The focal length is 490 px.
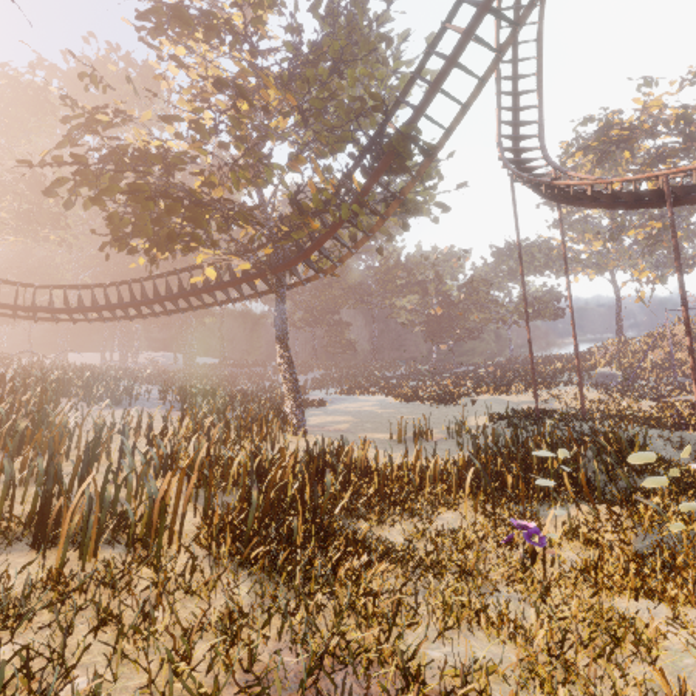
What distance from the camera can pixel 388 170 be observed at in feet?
56.7

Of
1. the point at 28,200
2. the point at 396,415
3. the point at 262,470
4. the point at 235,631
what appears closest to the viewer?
the point at 235,631

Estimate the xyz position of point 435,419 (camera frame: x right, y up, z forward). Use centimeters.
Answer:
(442, -351, 2650)

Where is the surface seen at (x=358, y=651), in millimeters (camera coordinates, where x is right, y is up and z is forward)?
(68, -2718, 4884)

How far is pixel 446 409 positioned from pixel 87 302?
224ft

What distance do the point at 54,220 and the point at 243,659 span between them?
142ft

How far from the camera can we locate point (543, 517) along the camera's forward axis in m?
11.1

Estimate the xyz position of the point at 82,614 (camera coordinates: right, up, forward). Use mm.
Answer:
(-2487, -2443, 4806)

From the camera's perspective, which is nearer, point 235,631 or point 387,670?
point 387,670

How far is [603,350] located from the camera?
59877 mm

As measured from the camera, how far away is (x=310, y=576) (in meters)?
6.45

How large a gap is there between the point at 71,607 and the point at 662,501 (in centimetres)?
1018

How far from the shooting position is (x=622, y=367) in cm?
5075

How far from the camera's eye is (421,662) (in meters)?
5.27

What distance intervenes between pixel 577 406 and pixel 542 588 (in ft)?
84.1

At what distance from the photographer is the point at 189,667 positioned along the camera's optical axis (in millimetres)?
4263

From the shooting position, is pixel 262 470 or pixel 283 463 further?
pixel 262 470

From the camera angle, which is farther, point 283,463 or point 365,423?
point 365,423

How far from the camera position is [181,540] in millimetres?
7583

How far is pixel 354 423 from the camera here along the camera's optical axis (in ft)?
87.0

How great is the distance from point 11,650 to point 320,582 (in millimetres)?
3556

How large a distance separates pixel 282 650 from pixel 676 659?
4.50 meters

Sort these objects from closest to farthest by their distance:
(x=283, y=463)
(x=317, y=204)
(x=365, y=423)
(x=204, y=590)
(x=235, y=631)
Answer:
1. (x=235, y=631)
2. (x=204, y=590)
3. (x=283, y=463)
4. (x=317, y=204)
5. (x=365, y=423)
